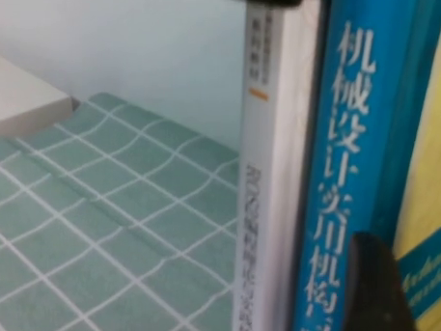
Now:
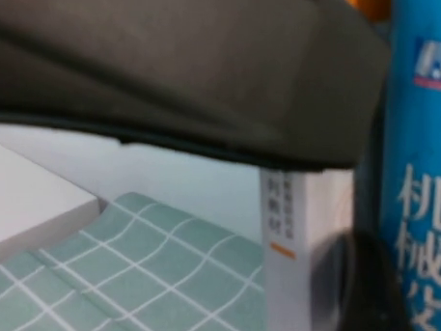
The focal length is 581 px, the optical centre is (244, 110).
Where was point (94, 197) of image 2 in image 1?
[67, 95]
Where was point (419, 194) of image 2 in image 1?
[353, 44]
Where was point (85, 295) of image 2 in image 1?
[60, 179]
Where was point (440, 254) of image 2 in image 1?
[365, 90]
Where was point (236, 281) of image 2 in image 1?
[202, 174]
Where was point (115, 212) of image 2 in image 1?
[88, 110]
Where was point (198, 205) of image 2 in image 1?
[168, 107]
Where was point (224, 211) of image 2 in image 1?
[193, 114]
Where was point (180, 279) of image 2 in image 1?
[150, 170]
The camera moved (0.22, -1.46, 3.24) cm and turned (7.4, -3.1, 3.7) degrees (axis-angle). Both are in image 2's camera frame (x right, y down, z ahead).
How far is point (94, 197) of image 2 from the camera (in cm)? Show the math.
Same point in image 1: (67, 95)
Lens distortion: small
With the camera's turn undone = (67, 95) rotated by (-7.4, 3.1, -3.7) degrees = (102, 180)
Parallax in y = 180 − 197 = -17 px
Pixels from centre = 180 − 110 = 70 px
Depth = (focal length × move down − pixels from centre × move ahead) ÷ parallax = (581 × (-1.46) − 70 × 3.24) ÷ (-17) = (-848.26 − 226.8) ÷ (-17) = -1075.06 ÷ (-17) = 63.2 cm
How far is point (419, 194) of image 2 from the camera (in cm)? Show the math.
Same point in image 1: (353, 44)
Lens distortion: small
With the camera's turn undone = (353, 44) rotated by (-7.4, 3.1, -3.7) degrees = (383, 111)
Parallax in y = 111 − 194 = -83 px
Pixels from centre = 111 − 110 = 1 px
Depth = (focal length × move down − pixels from centre × move ahead) ÷ parallax = (581 × (-1.46) − 1 × 3.24) ÷ (-83) = (-848.26 − 3.24) ÷ (-83) = -851.5 ÷ (-83) = 10.3 cm
